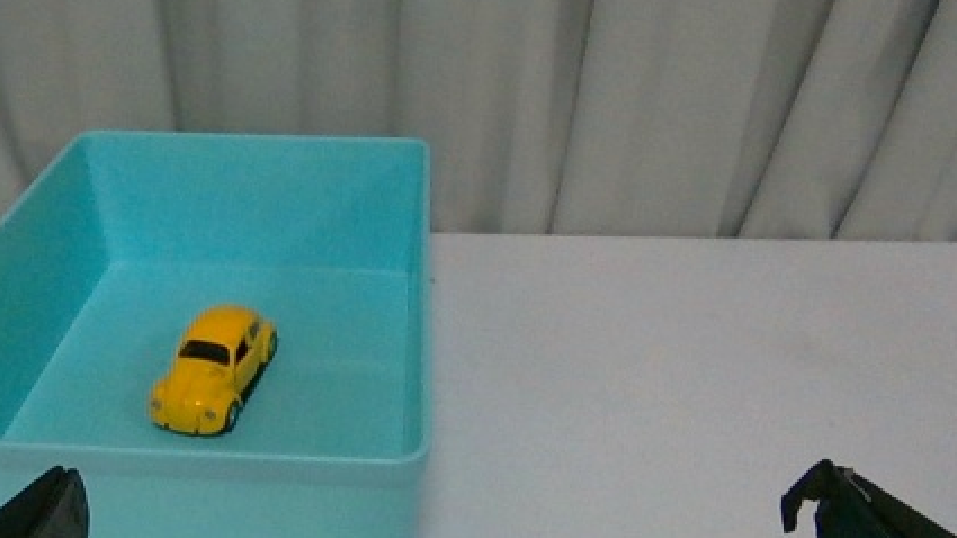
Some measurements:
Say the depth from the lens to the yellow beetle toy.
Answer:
47.7 centimeters
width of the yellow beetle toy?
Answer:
4.2 centimeters
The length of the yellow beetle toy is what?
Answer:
8.0 centimeters
